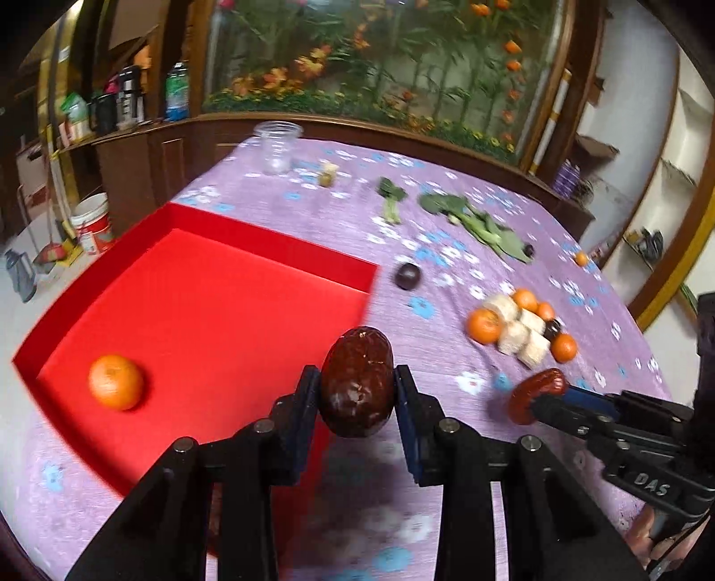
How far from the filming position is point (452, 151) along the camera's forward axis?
1176 mm

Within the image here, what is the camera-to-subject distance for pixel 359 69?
0.953 metres

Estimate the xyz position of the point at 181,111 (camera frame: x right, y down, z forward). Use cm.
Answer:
(-86.2, -93.1, 89.7)

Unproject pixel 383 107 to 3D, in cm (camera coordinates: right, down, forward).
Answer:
(13.1, -94.8, 109.6)

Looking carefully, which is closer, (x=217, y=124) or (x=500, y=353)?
(x=500, y=353)

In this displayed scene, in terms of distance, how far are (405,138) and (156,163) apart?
1.254 m

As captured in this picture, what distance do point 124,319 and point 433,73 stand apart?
1503 millimetres

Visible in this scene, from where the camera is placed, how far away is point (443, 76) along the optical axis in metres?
0.978

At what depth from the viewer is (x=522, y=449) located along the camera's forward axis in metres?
0.062

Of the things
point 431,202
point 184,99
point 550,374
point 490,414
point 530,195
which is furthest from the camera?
point 530,195

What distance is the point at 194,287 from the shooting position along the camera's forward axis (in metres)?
0.209

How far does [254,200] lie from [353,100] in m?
1.107

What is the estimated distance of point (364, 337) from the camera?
0.121 m

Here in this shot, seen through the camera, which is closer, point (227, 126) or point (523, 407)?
point (523, 407)

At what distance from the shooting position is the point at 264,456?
0.070 metres

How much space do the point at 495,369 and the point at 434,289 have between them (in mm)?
105

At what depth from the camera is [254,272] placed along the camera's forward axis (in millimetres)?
238

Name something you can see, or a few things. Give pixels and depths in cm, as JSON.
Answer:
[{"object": "dark brown date", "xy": [358, 380], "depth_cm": 10.1}, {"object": "red tray", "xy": [268, 250], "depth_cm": 24.8}]
